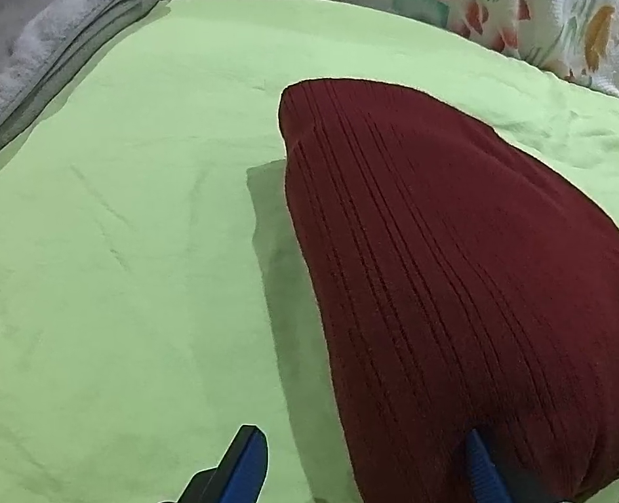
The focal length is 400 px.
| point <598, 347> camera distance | 0.12 m. |
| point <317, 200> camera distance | 0.18 m. |
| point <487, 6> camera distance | 0.44 m. |
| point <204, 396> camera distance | 0.16 m. |
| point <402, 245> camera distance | 0.15 m. |
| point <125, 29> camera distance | 0.39 m. |
